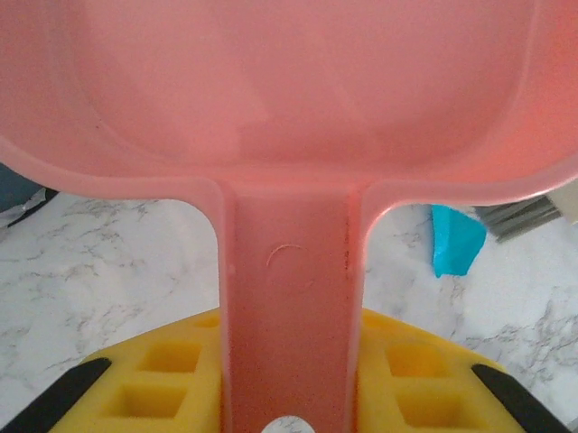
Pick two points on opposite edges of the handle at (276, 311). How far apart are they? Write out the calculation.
Actual size: about 2.4 cm
Edges: (221, 311), (360, 311)
Size in pixels = 360 - 221 = 139 px
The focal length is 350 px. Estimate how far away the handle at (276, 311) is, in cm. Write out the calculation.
Depth = focal length * actual size / size in pixels = 350 * 2.4 / 139 = 6.0 cm
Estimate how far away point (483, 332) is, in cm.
33.2
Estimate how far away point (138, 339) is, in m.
0.068
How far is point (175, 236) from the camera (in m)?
0.311
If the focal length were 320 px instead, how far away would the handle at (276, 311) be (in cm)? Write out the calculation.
Depth = focal length * actual size / size in pixels = 320 * 2.4 / 139 = 5.5 cm
